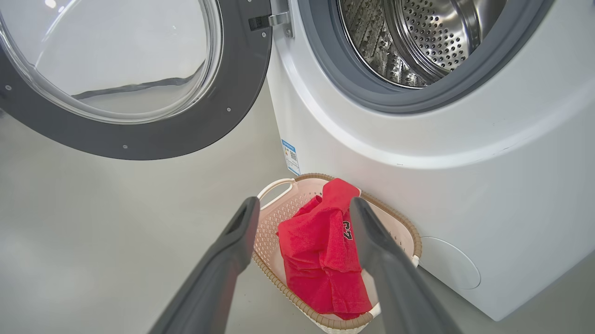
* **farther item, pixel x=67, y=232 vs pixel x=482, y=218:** pixel x=67, y=232
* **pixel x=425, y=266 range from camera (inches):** 15.1
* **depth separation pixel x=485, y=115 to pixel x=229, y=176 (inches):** 19.9
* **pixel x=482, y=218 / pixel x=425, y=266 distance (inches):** 6.5
